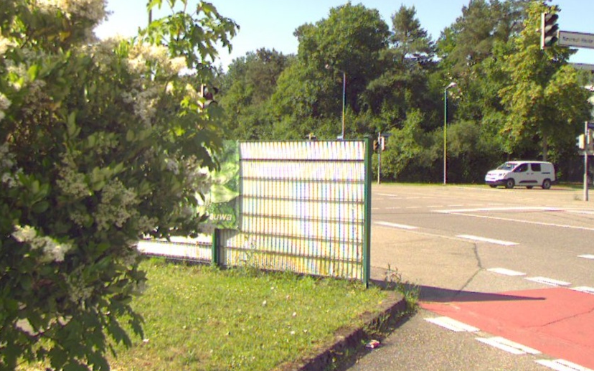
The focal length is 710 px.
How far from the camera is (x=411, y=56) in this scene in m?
64.1

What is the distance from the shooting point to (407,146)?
56575mm

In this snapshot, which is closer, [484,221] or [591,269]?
[591,269]

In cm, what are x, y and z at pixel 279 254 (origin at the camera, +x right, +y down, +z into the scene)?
(-21, 74, 804)

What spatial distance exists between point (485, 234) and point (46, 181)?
1146 centimetres

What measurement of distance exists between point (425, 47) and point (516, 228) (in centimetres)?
5044

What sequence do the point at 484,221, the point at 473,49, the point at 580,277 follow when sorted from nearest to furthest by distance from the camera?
the point at 580,277, the point at 484,221, the point at 473,49

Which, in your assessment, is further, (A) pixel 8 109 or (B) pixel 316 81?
(B) pixel 316 81

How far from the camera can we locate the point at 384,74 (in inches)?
2418

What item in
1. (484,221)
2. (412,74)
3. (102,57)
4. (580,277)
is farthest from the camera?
(412,74)

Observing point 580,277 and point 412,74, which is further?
point 412,74

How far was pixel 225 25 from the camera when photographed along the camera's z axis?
3.81 meters

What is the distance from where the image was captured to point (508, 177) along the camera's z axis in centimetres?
4751

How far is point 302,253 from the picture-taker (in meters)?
7.88

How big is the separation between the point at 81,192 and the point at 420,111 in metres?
60.2

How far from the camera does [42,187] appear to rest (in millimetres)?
2427

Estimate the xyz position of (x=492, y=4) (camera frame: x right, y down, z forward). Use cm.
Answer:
(1749, -1573, 6538)

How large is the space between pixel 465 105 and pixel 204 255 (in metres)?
58.1

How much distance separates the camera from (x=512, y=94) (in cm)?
5378

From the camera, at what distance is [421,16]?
64209 millimetres

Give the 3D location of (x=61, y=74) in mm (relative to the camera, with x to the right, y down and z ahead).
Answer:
(-901, -406, 2633)

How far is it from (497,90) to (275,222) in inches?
2037

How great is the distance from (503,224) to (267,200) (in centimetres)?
819
